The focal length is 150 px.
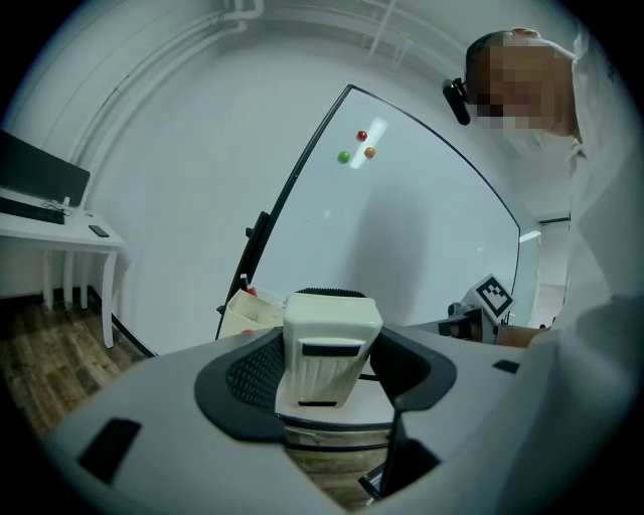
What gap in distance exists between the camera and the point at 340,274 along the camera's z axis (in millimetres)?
358

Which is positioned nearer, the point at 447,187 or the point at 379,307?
the point at 379,307

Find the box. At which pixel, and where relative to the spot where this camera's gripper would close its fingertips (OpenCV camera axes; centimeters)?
[248,313], offset (-16.0, 6.4, 16.5)

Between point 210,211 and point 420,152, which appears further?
point 420,152

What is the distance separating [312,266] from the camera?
351 mm

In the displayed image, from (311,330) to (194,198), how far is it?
0.461 m

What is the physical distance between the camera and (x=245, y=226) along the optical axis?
33.5cm

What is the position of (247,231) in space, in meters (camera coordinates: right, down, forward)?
(-0.180, -0.054, 0.332)

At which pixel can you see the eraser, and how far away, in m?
[328, 348], 0.071 m

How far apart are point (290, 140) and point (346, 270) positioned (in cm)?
37.6

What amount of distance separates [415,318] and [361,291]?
198 millimetres

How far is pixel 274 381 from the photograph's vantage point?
7.0cm

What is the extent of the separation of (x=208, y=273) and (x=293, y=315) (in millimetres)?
372

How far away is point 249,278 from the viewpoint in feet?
1.078

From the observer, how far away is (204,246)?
0.323 m

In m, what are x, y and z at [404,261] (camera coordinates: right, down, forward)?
(0.215, 0.017, 0.380)

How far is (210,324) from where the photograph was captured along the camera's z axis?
32.0cm

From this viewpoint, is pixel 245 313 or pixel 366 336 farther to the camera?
pixel 245 313

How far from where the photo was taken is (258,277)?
1.099 ft
